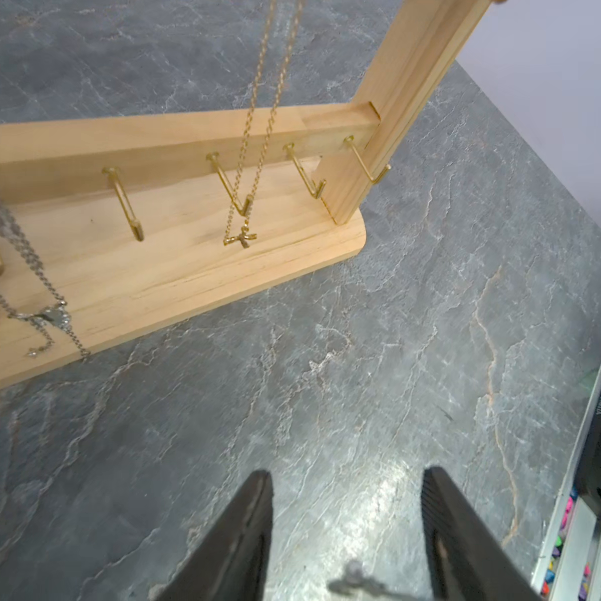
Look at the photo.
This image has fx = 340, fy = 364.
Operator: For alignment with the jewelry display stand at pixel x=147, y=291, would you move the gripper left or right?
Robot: left
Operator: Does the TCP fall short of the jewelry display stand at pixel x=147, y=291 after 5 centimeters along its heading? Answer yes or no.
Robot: Yes.
